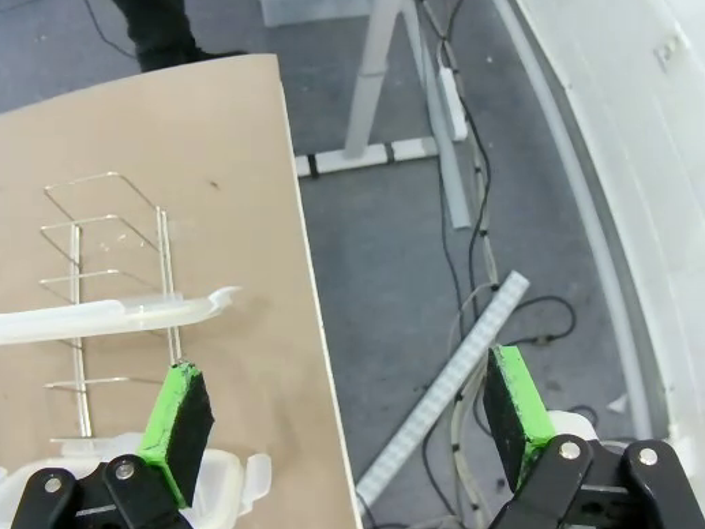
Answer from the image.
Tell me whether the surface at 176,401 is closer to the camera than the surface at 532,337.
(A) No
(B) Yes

(B)

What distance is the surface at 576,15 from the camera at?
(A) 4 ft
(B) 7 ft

(A)

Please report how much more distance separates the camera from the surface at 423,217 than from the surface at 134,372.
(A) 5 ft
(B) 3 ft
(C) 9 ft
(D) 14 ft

(B)

